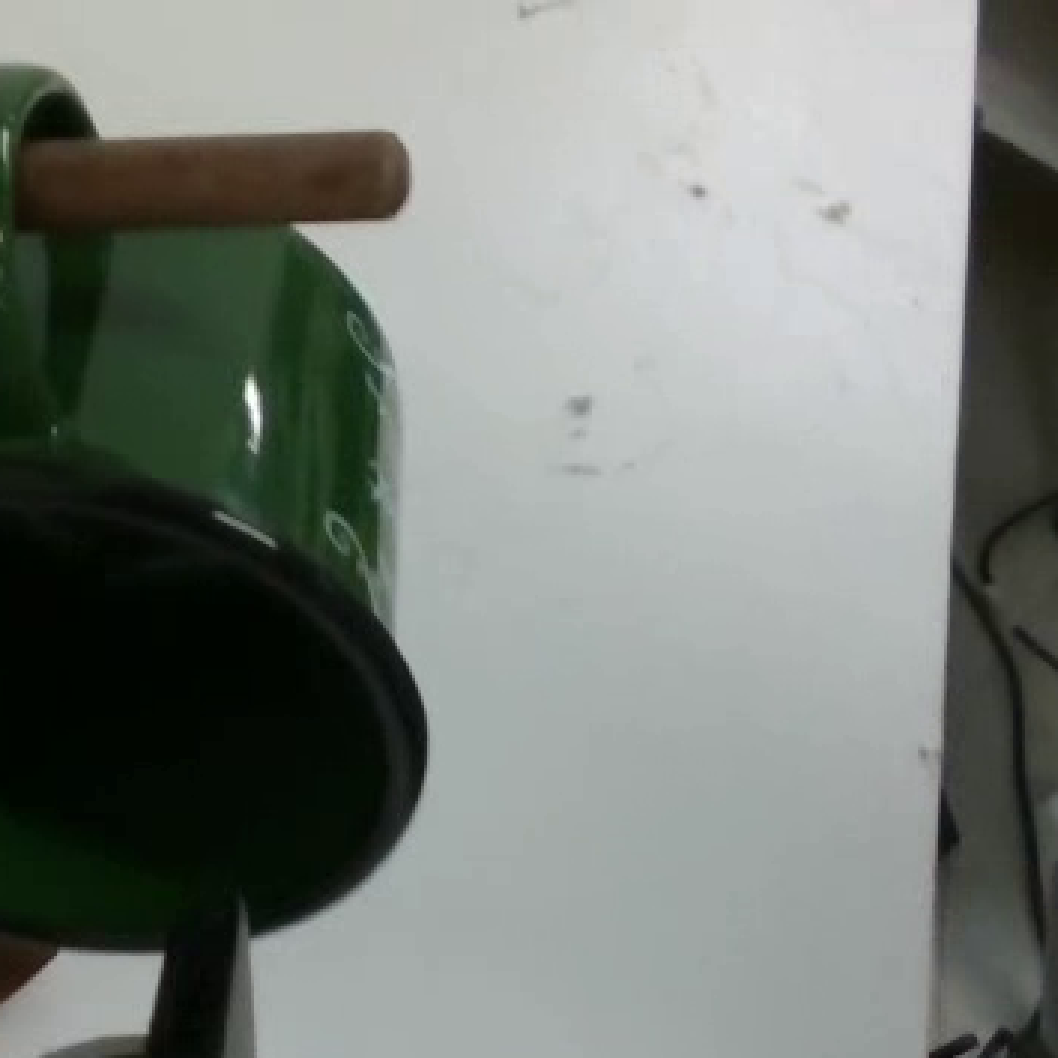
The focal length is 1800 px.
Please report the distance between the lens and the low peg. (in cm) Digits only.

20.4

How long is it, the low peg? (in cm) Digits only.

4.5

